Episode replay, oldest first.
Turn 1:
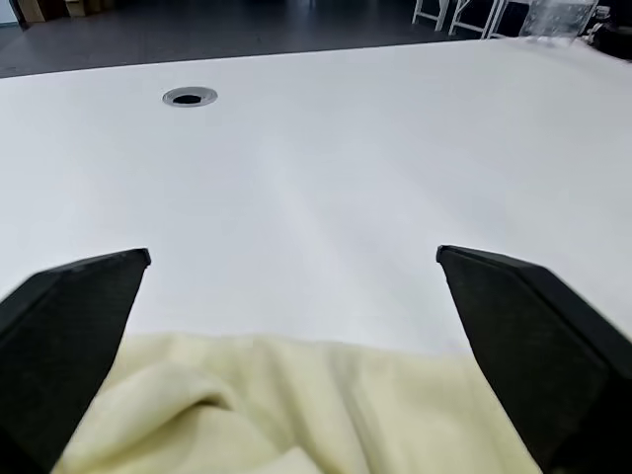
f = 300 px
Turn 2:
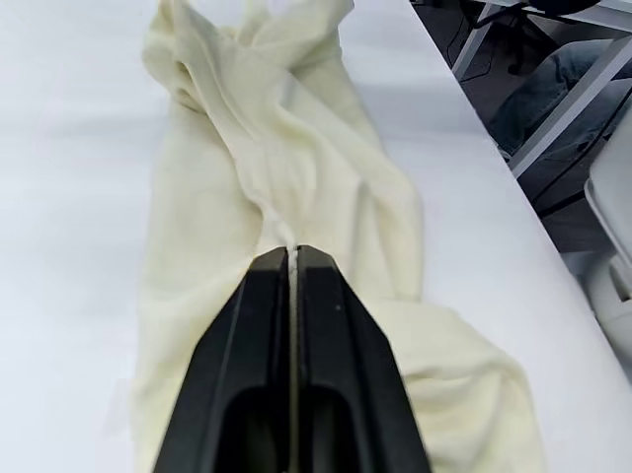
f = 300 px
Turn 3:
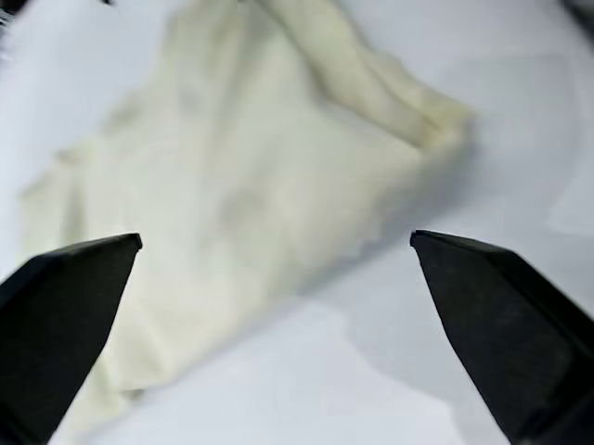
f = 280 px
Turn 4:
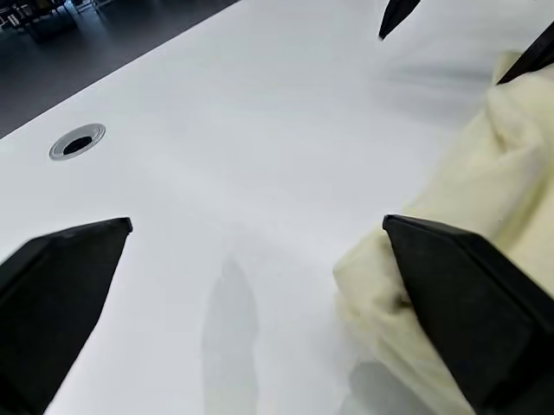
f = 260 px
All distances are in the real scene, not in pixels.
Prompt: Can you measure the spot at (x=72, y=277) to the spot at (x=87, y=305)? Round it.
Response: 1 cm

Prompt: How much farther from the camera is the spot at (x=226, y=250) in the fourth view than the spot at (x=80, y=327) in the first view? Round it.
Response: 9 cm

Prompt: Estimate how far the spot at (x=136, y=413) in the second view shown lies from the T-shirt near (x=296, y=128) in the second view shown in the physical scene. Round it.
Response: 14 cm

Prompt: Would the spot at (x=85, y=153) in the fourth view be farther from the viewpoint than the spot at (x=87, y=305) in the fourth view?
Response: yes

